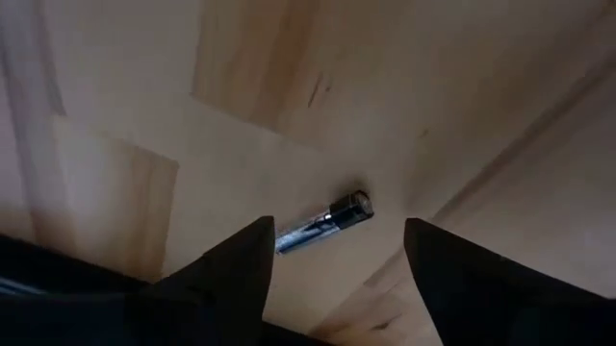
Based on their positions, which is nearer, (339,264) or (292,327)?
(339,264)

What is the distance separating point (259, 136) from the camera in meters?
0.101

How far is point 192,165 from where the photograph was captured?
0.112 meters

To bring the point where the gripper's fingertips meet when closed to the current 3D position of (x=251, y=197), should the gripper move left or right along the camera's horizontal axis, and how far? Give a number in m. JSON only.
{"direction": "left", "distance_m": 0.032}

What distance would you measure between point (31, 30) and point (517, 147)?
0.144 meters

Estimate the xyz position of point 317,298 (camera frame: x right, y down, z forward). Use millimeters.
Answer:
(3, 62, 158)

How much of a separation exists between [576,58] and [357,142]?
57 mm

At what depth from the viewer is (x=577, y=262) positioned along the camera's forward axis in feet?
0.384

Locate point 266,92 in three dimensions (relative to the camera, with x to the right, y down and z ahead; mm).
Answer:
(-13, -24, 91)

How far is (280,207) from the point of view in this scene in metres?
0.120

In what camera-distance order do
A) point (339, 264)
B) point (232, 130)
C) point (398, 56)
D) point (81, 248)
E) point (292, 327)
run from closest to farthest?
1. point (398, 56)
2. point (232, 130)
3. point (339, 264)
4. point (81, 248)
5. point (292, 327)

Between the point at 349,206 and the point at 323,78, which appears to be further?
the point at 349,206

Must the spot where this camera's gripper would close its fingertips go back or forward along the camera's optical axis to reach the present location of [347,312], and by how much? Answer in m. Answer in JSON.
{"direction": "forward", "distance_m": 0.053}

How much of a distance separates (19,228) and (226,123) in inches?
5.45

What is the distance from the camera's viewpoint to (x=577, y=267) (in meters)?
0.119

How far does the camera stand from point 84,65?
9.3 centimetres

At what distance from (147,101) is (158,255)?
0.087 m

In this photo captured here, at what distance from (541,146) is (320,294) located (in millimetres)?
113

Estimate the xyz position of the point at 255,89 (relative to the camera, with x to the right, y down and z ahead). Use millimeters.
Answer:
(-16, -25, 90)

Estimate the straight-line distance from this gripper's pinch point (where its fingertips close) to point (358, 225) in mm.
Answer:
14

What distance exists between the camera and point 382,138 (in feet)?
0.312

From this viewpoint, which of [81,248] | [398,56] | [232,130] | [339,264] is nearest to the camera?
[398,56]

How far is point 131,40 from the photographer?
0.086 m

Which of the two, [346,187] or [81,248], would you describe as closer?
[346,187]

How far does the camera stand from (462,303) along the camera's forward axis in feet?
0.239

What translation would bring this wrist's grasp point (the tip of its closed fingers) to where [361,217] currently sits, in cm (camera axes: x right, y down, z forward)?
(0.8, -0.5, -0.1)

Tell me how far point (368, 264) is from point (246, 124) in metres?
0.080
